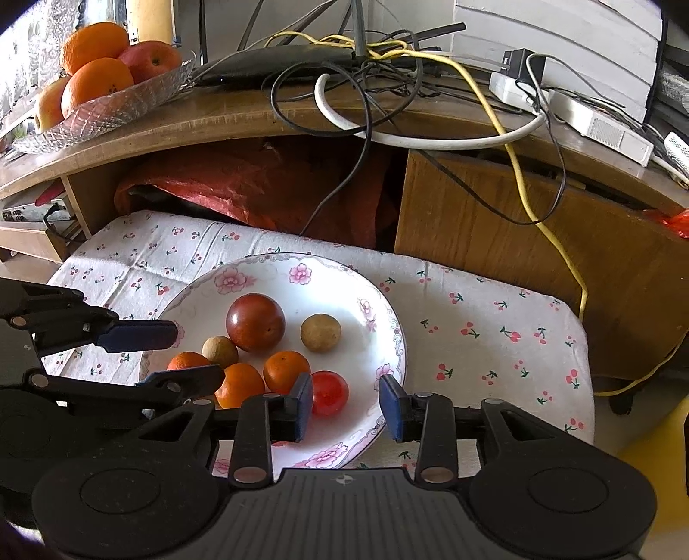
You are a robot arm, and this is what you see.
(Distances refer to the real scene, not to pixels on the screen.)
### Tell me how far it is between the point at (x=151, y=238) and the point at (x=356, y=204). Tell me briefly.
roughly 0.258 meters

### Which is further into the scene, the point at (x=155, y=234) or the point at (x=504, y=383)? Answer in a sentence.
The point at (x=155, y=234) sits farther back.

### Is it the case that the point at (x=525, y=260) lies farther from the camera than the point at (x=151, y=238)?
no

